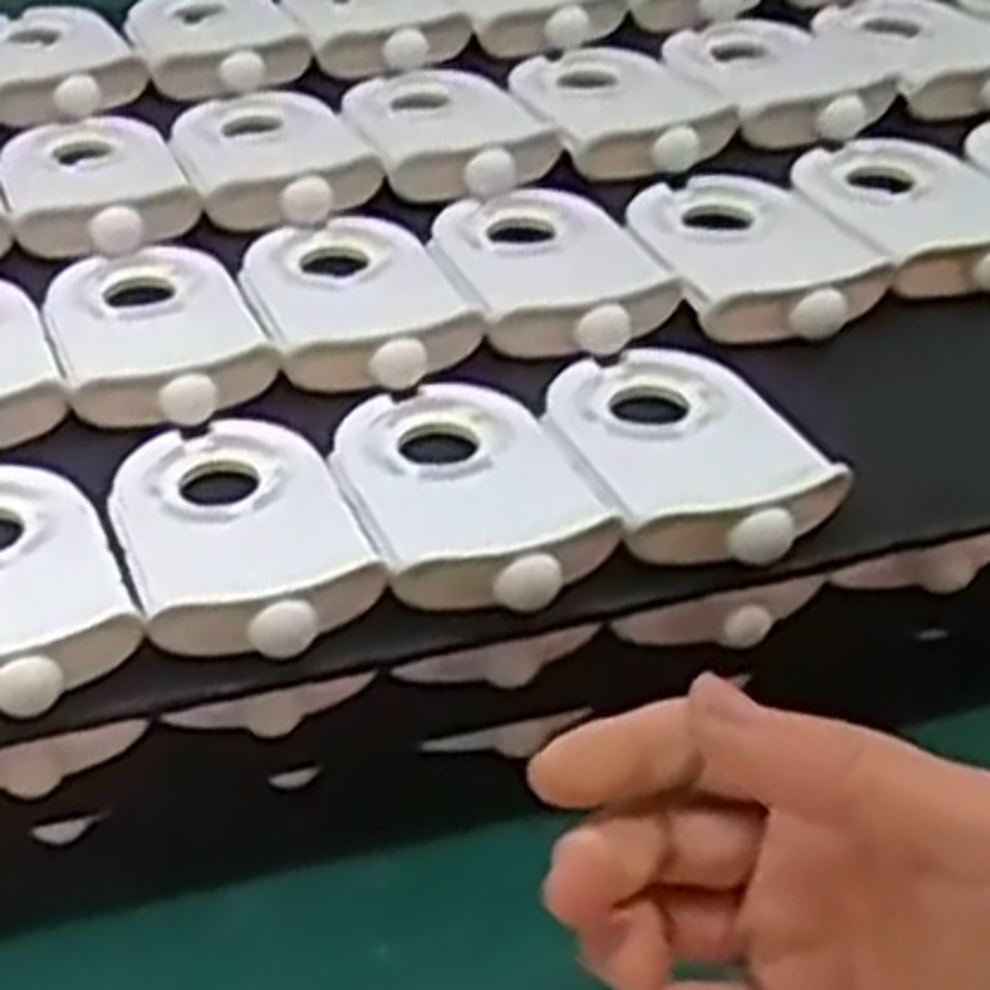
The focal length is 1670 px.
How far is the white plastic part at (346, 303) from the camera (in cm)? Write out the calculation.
Edges: (250, 303), (471, 303)
Real span ~ 6.5 cm
Span in pixels = 471 - 250 = 221 px
Depth = focal length * real span / span in pixels = 1670 * 6.5 / 221 = 49.1 cm
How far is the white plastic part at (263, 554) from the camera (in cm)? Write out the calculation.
Edges: (116, 539), (367, 539)
Real span ~ 6.3 cm
Span in pixels = 367 - 116 = 251 px
Depth = focal length * real span / span in pixels = 1670 * 6.3 / 251 = 41.9 cm
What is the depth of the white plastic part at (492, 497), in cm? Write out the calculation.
Edges: (356, 509), (614, 509)
Real span ~ 6.5 cm
Span in pixels = 614 - 356 = 258 px
Depth = focal length * real span / span in pixels = 1670 * 6.5 / 258 = 42.1 cm
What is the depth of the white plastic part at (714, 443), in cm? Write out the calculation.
Edges: (582, 463), (845, 465)
Real span ~ 6.8 cm
Span in pixels = sqrt((845 - 582)**2 + (465 - 463)**2) = 263 px
Depth = focal length * real span / span in pixels = 1670 * 6.8 / 263 = 43.2 cm
